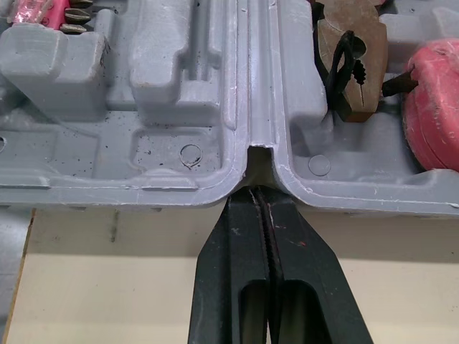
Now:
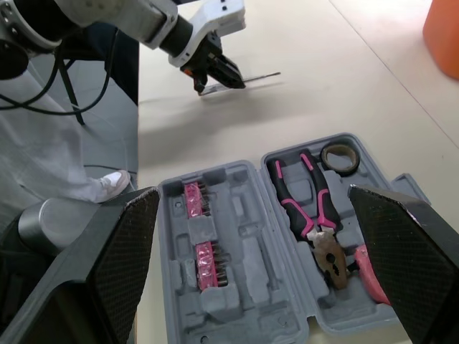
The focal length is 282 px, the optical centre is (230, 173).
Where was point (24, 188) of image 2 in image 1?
out of view
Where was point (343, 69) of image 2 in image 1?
out of view
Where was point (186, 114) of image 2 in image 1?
out of view
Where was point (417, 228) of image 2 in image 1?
on the gripper
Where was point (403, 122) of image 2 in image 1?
out of view
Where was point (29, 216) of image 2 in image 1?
out of view
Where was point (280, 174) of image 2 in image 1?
out of view
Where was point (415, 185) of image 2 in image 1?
out of view
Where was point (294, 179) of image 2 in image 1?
out of view
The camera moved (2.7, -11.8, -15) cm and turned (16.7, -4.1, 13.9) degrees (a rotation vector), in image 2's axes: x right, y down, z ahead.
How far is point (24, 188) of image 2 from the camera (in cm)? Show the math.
In image 1: out of view, so can't triangulate
Depth ≈ 78.6 cm
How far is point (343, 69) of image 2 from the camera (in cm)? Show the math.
In image 1: out of view, so can't triangulate
Depth ≈ 44.1 cm
